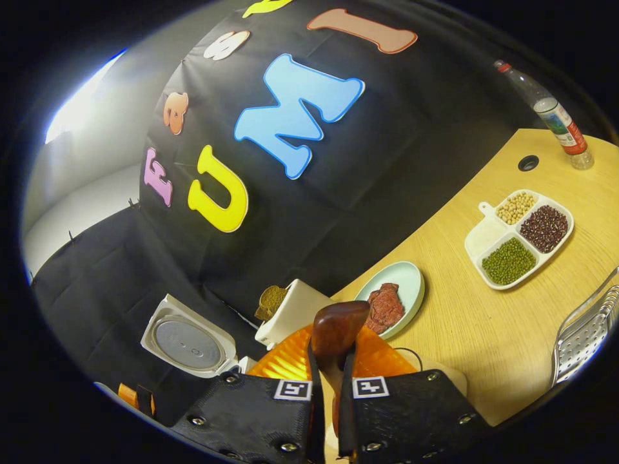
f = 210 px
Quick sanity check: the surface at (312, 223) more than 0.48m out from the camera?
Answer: yes
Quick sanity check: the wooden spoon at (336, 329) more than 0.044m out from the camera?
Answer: yes
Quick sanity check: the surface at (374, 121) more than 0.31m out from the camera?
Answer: yes
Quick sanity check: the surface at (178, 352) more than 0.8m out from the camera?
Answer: no
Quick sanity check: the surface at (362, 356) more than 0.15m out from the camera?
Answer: no
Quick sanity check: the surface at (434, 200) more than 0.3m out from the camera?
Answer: yes
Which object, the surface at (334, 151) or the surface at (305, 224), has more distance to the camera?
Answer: the surface at (305, 224)
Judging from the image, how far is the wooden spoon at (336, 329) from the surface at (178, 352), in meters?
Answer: 0.549m
